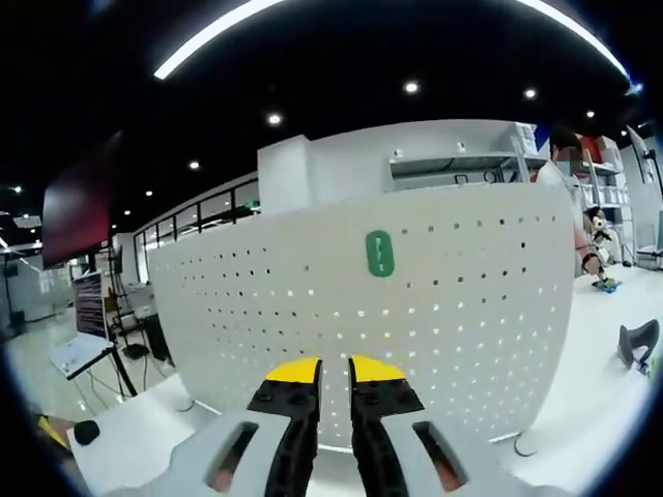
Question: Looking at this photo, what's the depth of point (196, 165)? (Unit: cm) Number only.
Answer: 274

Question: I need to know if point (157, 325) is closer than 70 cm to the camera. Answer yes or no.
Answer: no

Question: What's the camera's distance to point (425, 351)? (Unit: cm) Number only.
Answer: 20

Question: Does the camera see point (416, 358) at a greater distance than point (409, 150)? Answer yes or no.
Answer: no

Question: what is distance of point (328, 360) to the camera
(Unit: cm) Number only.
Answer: 24

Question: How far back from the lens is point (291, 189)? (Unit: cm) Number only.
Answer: 260

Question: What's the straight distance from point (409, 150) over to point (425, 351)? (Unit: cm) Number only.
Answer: 276

